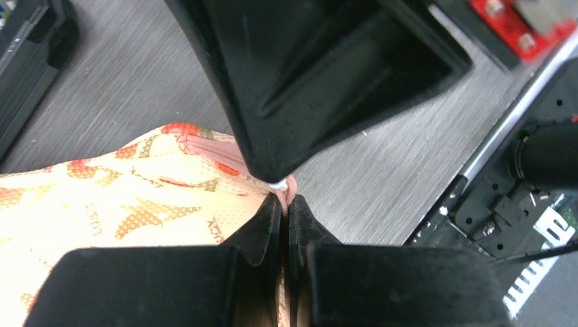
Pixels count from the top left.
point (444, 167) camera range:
27.5 cm.
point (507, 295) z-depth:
28.0 cm.
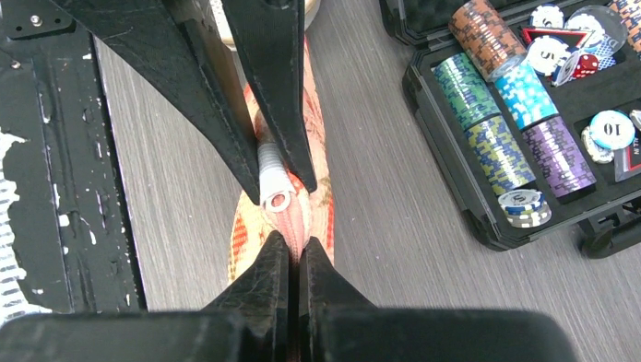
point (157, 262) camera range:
37.6 cm.
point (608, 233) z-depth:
38.4 cm.
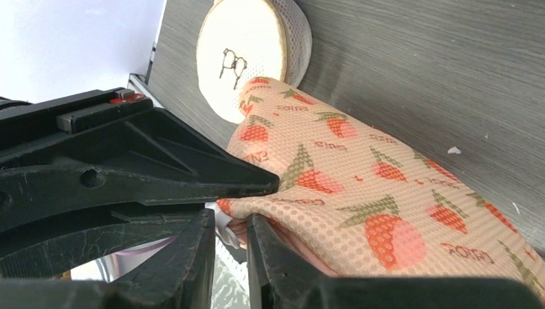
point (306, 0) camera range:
45.5 cm.
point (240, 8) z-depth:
42.7 cm.
